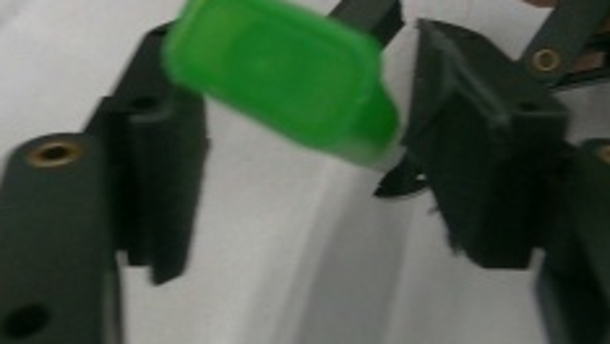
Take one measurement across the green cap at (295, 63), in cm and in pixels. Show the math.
Physical size: about 1.7 cm
Opposite edges: (265, 125), (319, 15)
Size in pixels = sqrt((319 - 265)^2 + (125 - 15)^2) = 123 px
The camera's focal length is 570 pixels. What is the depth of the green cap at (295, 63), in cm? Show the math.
Distance from the camera = focal length * physical size / size in pixels = 570 * 1.7 / 123 = 7.9 cm
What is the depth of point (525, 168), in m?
0.082
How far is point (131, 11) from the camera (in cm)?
25.0
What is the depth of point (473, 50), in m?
0.101
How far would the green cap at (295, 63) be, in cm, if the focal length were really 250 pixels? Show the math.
Distance from the camera = focal length * physical size / size in pixels = 250 * 1.7 / 123 = 3.5 cm
